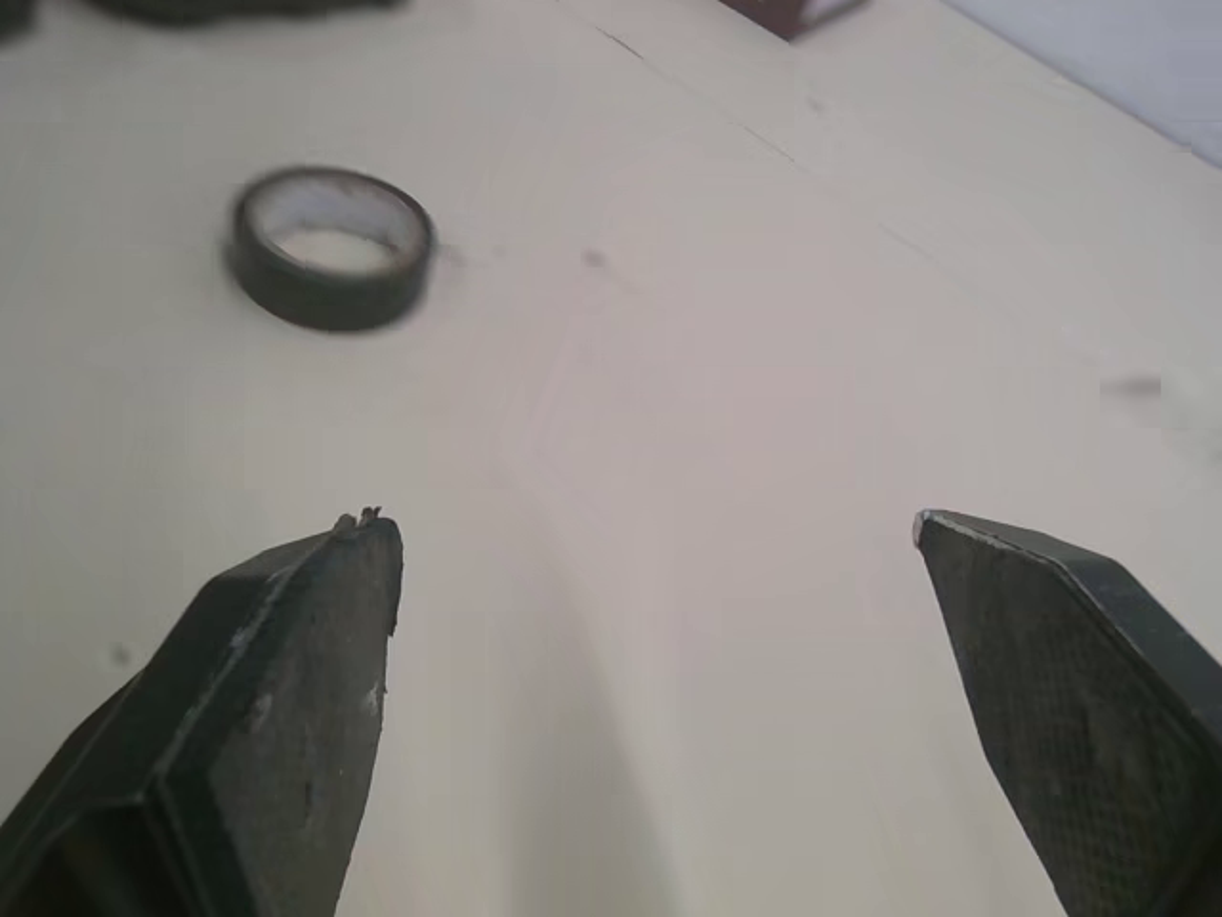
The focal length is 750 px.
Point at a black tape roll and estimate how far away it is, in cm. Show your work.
Location: (294, 209)
Endpoints: (234, 233), (428, 265)
Size in pixels = √((428 - 234)² + (265 - 233)²) = 197 px
True size ≈ 4.8 cm
Depth = focal length × true size / size in pixels = 750 × 4.8 / 197 = 18.3 cm
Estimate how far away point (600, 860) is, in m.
0.127
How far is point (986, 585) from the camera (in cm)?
8.3
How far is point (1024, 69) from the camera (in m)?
0.527
